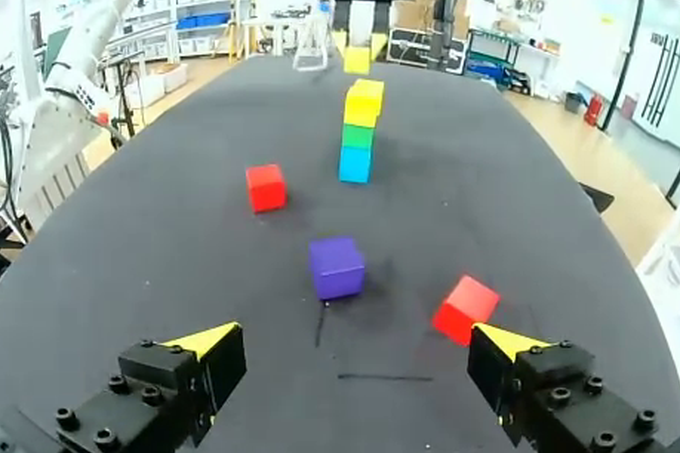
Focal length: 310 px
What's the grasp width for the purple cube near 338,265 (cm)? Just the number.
3.4
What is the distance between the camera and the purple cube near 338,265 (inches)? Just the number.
7.8
